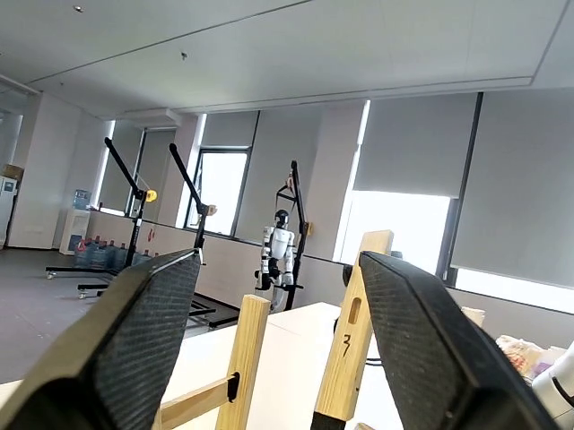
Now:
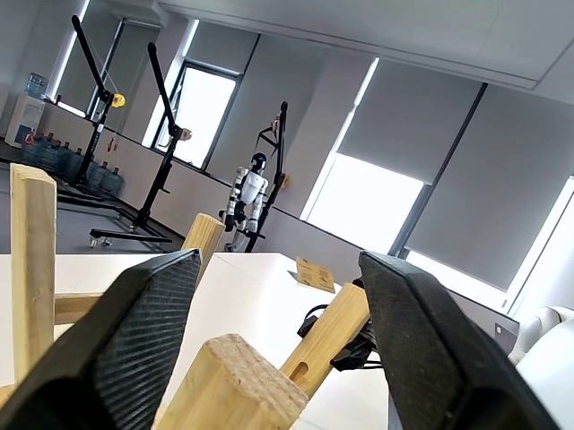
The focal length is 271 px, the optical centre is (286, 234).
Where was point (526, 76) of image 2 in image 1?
[519, 75]
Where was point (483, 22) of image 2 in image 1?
[459, 43]
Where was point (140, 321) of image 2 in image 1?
on the gripper
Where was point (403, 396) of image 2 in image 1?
on the gripper
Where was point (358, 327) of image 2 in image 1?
hidden
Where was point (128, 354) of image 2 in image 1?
on the gripper
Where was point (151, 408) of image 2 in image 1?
on the gripper
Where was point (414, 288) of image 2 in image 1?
on the gripper
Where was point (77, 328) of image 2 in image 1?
on the gripper
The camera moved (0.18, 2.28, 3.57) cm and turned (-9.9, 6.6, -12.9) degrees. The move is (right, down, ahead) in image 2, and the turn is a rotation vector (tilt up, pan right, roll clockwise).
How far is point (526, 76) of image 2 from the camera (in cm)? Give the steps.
In image 1: (519, 75)
Lens distortion: small
Corrected for the turn = (519, 75) rotated by (9.9, -6.6, 12.9) degrees = (523, 81)
Shift in y = 81 − 76 = 5 px, too small to triangulate
Depth ≈ 200.3 cm
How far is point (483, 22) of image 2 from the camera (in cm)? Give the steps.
In image 1: (459, 43)
Lens distortion: small
Corrected for the turn = (459, 43) rotated by (9.9, -6.6, 12.9) degrees = (482, 28)
Shift in y = 28 − 22 = 6 px, too small to triangulate
Depth ≈ 179.4 cm
